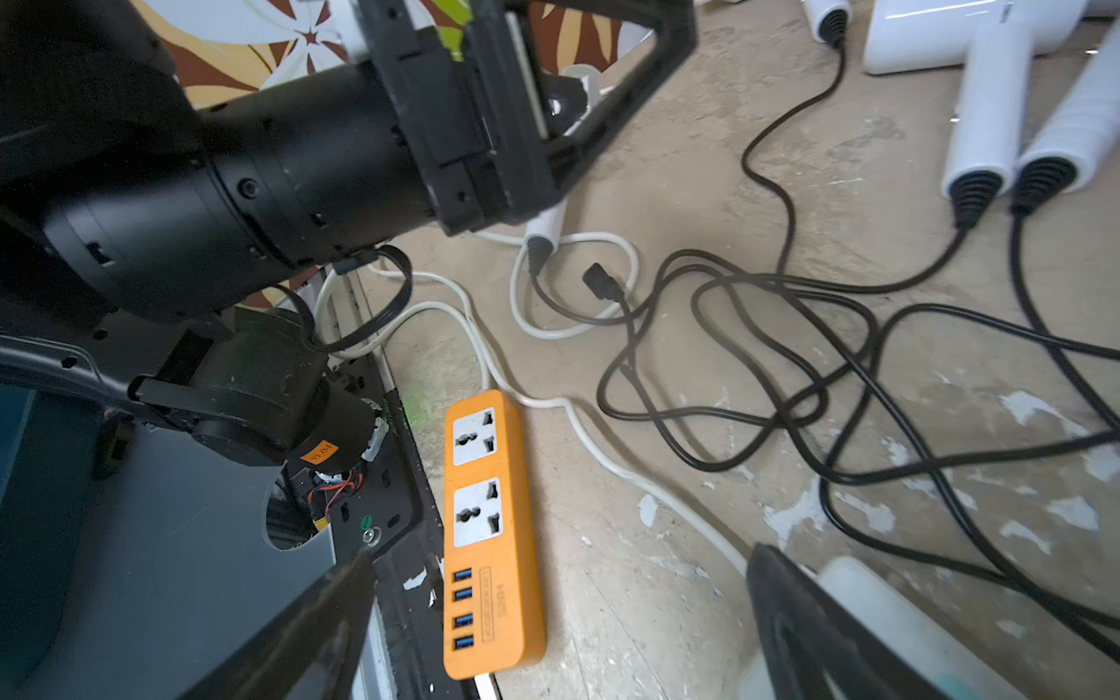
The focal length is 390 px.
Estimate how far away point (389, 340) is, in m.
0.42
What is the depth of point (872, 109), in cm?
33.4
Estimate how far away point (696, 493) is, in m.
0.24
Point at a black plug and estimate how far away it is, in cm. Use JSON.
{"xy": [601, 283], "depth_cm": 32.9}
